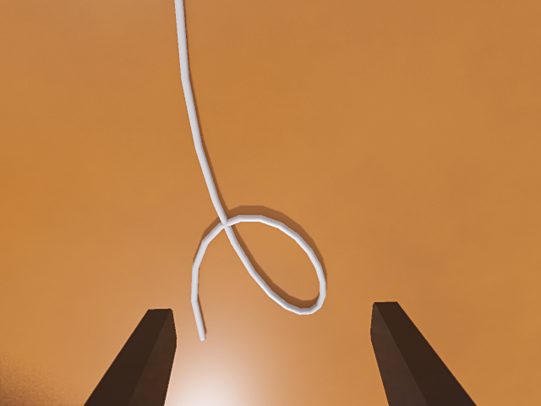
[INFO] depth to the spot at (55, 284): 227 millimetres.
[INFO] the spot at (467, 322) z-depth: 246 millimetres.
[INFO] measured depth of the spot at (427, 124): 199 millimetres.
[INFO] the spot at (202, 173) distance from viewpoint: 205 millimetres.
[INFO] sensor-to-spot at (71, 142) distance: 197 millimetres.
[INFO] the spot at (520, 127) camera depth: 201 millimetres.
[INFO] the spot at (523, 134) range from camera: 202 millimetres.
